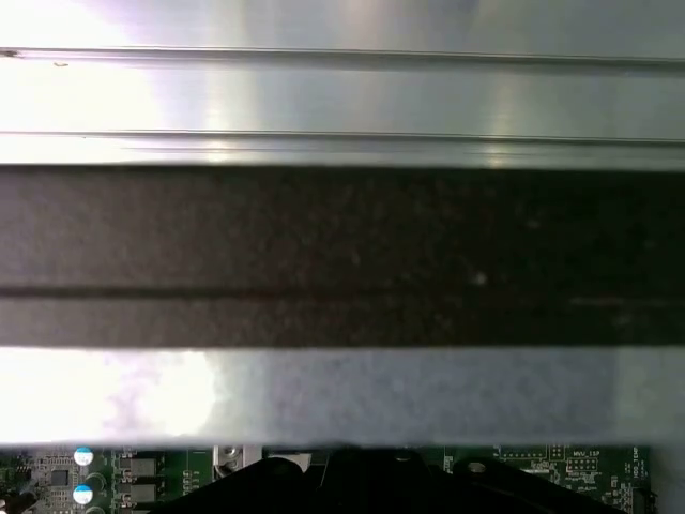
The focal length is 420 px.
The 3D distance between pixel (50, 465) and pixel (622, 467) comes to 0.240 m.
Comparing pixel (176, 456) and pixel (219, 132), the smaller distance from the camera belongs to pixel (176, 456).
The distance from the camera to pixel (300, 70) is 0.201 m.
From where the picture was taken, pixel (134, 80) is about 0.200 m away.
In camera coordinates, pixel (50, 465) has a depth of 0.173 m.
